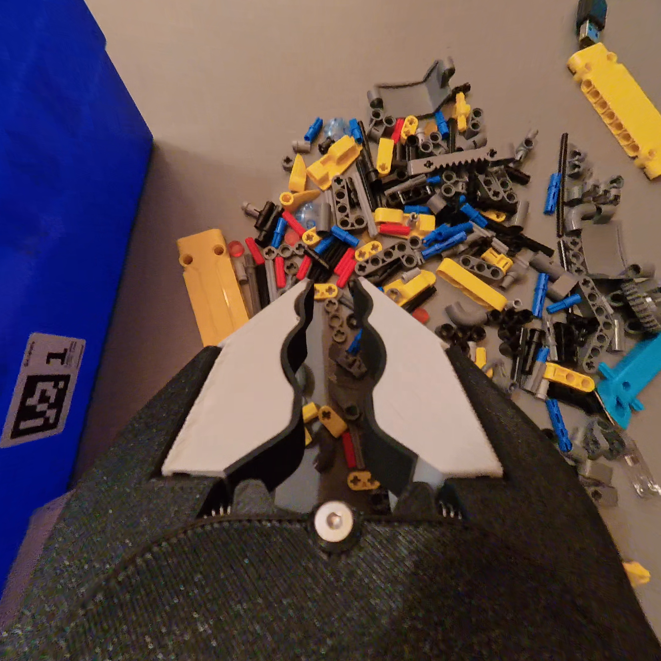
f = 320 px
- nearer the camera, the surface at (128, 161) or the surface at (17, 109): The surface at (17, 109)
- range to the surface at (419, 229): 16.8 centimetres
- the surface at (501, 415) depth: 7.4 centimetres
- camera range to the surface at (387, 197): 16.4 centimetres
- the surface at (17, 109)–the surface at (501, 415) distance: 15.9 centimetres
